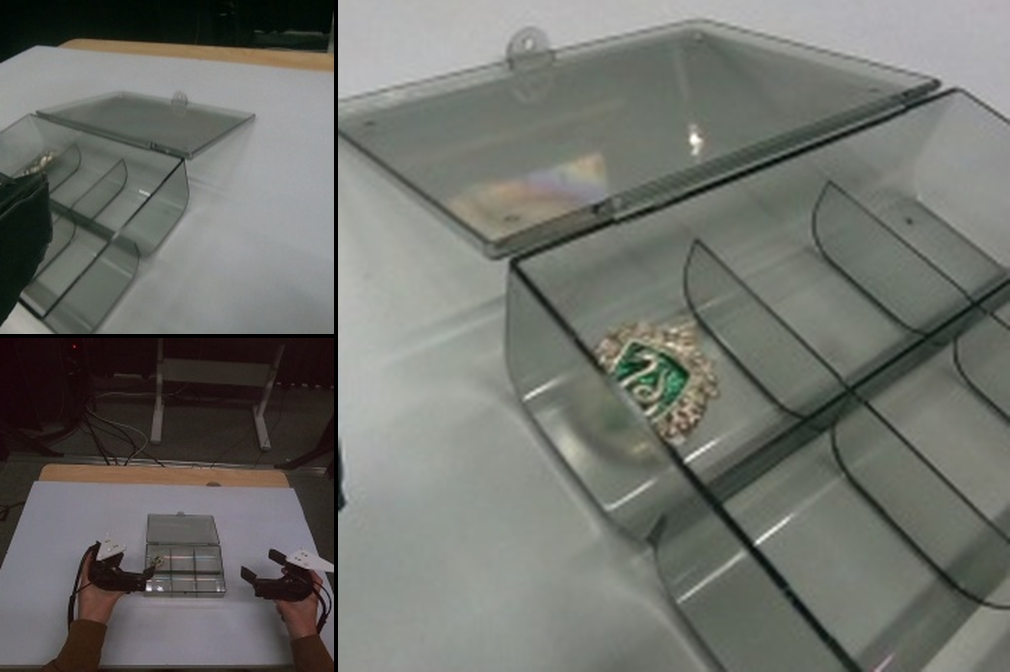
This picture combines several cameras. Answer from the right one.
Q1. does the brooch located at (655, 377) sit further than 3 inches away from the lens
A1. yep

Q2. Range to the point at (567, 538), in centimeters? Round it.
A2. 16 centimeters

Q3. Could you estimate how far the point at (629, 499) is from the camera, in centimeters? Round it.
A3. 15 centimeters

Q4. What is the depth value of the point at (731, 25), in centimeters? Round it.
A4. 34 centimeters

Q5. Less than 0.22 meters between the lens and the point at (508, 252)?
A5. yep

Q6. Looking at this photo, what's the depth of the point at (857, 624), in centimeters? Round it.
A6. 17 centimeters

